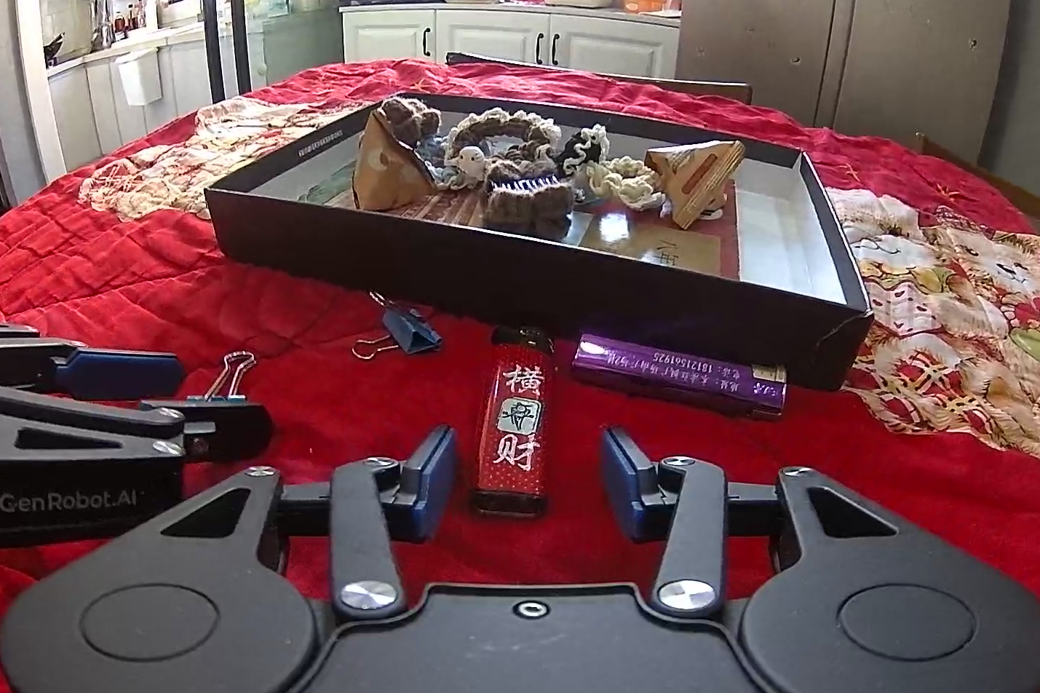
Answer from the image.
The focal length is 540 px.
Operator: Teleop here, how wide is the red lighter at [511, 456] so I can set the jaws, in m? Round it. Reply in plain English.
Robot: The breadth of the red lighter at [511, 456] is about 0.02 m.
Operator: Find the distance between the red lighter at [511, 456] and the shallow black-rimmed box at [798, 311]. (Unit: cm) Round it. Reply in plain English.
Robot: The vector from the red lighter at [511, 456] to the shallow black-rimmed box at [798, 311] has a length of 11 cm.
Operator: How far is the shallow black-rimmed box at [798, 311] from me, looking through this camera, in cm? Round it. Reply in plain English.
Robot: From the viewpoint of this photo, the shallow black-rimmed box at [798, 311] is 18 cm away.
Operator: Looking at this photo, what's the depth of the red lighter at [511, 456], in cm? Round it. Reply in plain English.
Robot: From the lens, the red lighter at [511, 456] is about 16 cm away.
